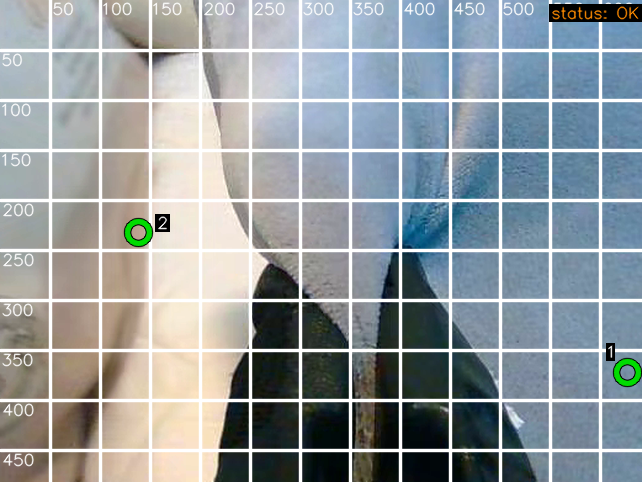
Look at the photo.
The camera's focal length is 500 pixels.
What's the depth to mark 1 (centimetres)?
I'd say 9.2 cm.
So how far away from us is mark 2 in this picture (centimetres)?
Somewhere near 52.1 cm.
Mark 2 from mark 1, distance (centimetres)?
Approximately 49.4 cm.
